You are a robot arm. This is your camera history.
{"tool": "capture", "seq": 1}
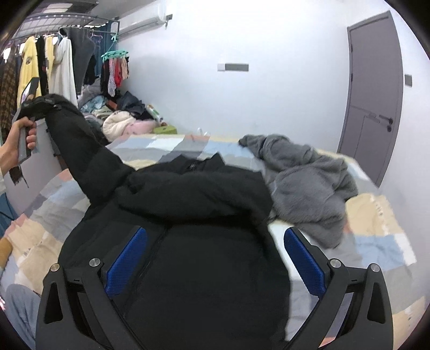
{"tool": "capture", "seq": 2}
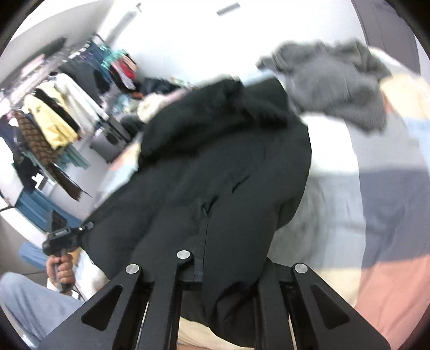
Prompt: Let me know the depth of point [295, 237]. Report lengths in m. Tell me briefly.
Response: Measured from the camera, point [295, 237] is 0.20 m away.

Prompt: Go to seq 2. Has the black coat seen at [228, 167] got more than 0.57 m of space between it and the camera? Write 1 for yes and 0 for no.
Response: 0

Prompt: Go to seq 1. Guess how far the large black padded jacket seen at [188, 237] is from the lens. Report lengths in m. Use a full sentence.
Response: From where the picture was taken, the large black padded jacket seen at [188, 237] is about 0.35 m away.

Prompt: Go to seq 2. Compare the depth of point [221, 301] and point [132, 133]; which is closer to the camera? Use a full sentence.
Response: For point [221, 301] versus point [132, 133], closer to the camera is point [221, 301].

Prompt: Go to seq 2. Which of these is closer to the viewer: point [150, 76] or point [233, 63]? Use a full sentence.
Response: Of point [150, 76] and point [233, 63], nearest the camera position is point [233, 63].

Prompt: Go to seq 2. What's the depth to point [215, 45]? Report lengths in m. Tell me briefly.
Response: Point [215, 45] sits 1.37 m from the camera.

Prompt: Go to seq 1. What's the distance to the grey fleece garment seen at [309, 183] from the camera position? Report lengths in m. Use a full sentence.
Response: The distance between the lens and the grey fleece garment seen at [309, 183] is 0.44 m.

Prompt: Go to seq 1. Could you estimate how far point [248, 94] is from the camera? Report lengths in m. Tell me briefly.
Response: Measured from the camera, point [248, 94] is 1.60 m away.

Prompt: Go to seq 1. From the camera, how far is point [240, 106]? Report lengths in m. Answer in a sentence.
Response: The distance from the camera to point [240, 106] comes out to 1.69 m.

